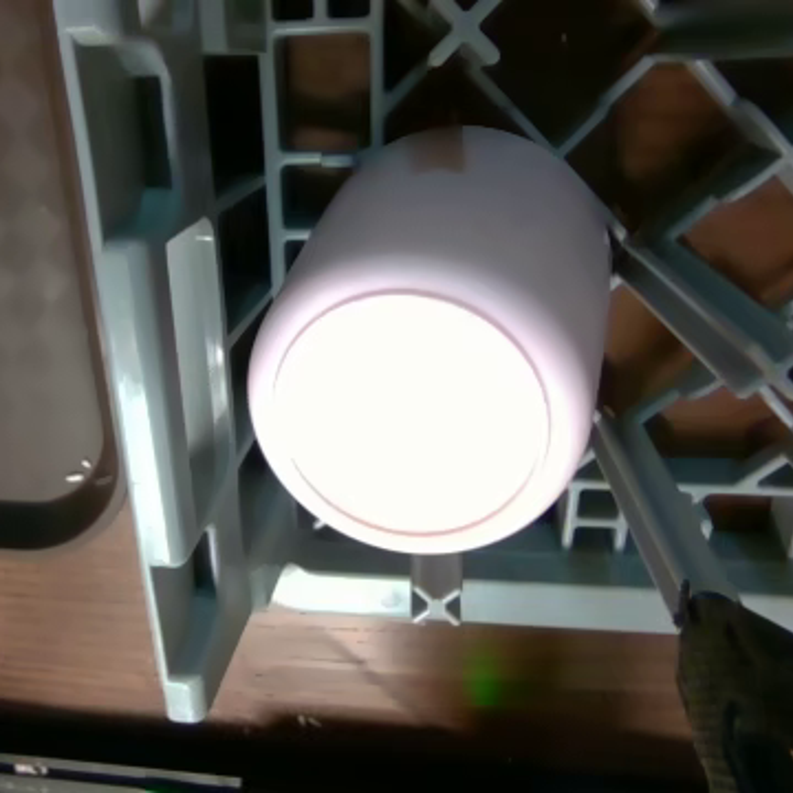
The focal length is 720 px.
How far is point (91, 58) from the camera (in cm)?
10.8
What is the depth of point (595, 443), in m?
0.20
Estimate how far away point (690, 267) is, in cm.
15.9
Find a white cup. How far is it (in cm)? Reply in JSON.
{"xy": [432, 342], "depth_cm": 11.0}
